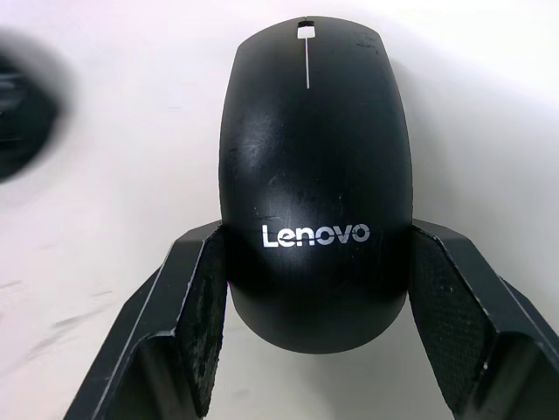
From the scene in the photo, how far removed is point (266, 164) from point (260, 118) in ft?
0.044

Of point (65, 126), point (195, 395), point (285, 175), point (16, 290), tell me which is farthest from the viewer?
point (65, 126)

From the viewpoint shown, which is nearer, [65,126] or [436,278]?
[436,278]

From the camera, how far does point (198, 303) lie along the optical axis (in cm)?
6.5

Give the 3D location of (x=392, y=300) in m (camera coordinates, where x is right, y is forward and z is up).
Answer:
(0.028, 0.085, -0.024)

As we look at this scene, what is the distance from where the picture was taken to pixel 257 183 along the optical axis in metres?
0.084

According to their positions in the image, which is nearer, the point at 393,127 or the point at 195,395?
the point at 195,395

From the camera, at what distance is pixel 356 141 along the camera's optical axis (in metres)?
0.085

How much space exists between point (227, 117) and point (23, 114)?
0.108m

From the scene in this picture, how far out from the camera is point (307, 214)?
8.0 centimetres

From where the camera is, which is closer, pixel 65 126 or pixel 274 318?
pixel 274 318

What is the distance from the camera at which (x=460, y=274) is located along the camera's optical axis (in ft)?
0.203

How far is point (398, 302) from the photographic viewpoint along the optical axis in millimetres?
87

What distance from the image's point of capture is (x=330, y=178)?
8.1 centimetres

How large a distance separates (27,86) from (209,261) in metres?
0.141

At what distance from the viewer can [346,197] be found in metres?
0.080

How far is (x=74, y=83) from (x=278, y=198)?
0.149 metres

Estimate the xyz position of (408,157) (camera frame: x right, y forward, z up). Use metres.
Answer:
(0.035, 0.093, 0.013)

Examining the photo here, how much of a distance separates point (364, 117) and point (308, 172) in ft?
0.072

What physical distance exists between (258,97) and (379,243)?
0.163 feet

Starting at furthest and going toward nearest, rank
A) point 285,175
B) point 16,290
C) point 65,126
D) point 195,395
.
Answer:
point 65,126, point 16,290, point 285,175, point 195,395

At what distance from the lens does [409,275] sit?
0.087 meters

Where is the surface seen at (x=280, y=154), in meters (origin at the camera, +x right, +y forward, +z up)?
(0.000, 0.084, 0.012)
